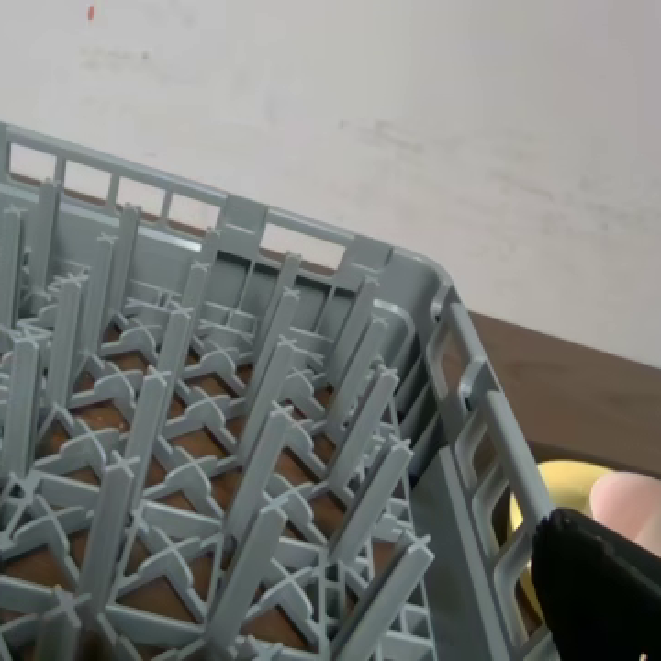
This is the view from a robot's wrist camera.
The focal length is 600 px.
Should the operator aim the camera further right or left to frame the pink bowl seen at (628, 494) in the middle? right
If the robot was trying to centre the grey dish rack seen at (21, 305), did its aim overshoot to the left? no
